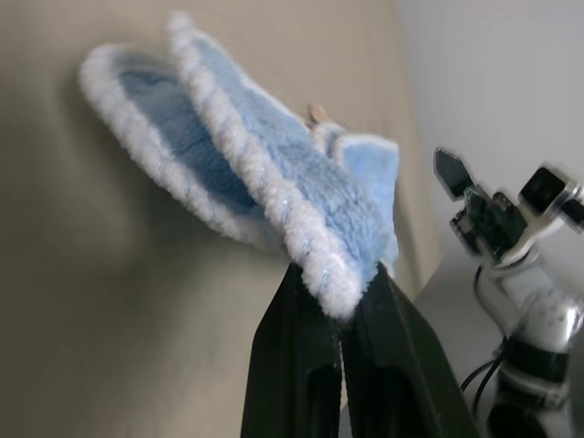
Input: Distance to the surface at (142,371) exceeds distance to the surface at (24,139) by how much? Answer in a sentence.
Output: The gap is 2.3cm.
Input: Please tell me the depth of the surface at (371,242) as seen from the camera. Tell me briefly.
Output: Approximately 7.4cm.
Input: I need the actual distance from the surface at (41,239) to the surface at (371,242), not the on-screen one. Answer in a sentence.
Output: It's about 8.9cm.
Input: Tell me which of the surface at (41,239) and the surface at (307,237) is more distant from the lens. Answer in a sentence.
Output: The surface at (41,239) is farther.
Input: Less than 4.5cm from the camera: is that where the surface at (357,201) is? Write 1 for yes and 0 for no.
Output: 0
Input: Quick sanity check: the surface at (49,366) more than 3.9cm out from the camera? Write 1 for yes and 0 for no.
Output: 1
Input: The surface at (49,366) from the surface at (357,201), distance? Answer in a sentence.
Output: I get 9.2cm.
